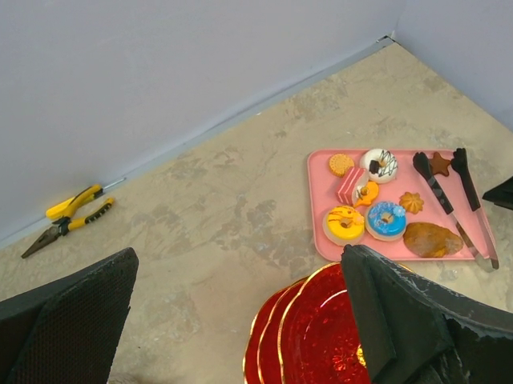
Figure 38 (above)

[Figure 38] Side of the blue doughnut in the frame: right.
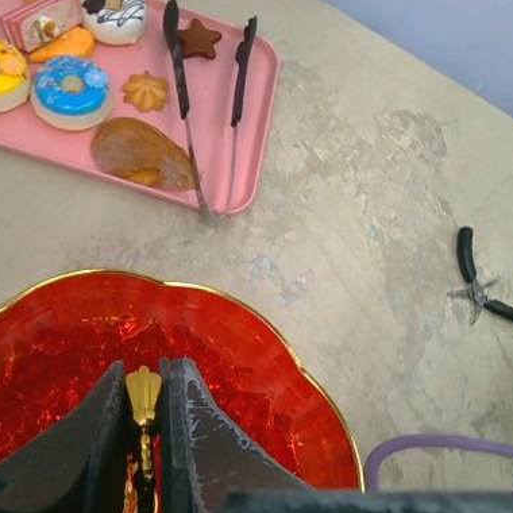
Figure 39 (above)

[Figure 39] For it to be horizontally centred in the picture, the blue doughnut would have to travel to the right.
